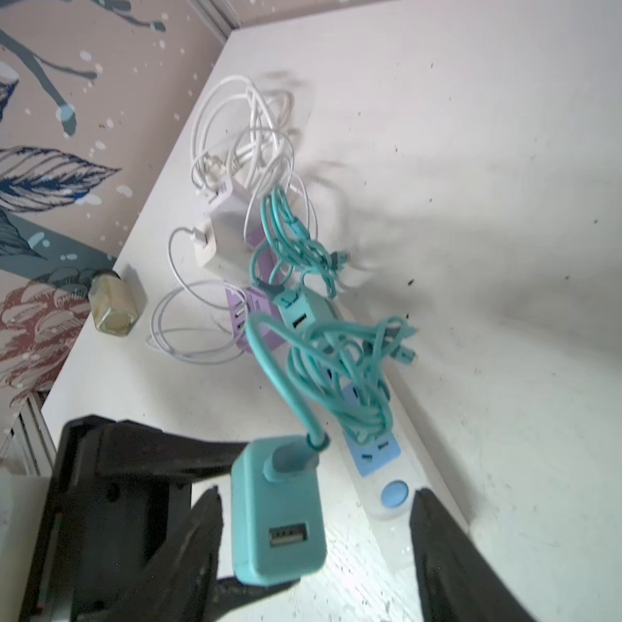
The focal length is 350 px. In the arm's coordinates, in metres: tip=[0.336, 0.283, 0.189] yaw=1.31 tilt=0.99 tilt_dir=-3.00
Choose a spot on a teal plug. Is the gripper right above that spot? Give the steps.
Teal plug: at (279, 536)
Where the gripper would land: (454, 487)
Gap right in the image ≈ -0.018 m
Gap up in the image ≈ -0.009 m
Image right, in the arm's axes = (cos(yaw), sin(yaw)) = (cos(1.31), sin(1.31)) = (0.258, 0.966)
Image up, in the arm's axes = (-sin(yaw), cos(yaw)) = (-0.966, 0.258)
Move = gap right × image right + gap up × image up = -0.018 × (0.258, 0.966) + (-0.009) × (-0.966, 0.258) = (0.004, -0.020) m
Goal = tip + move = (0.336, 0.283) + (0.004, -0.020) = (0.340, 0.263) m
Length of the move = √(0.004² + (-0.020)²) = 0.02040 m
Lined up (within 0.02 m)? 0.02040 ≥ 0.02, so no
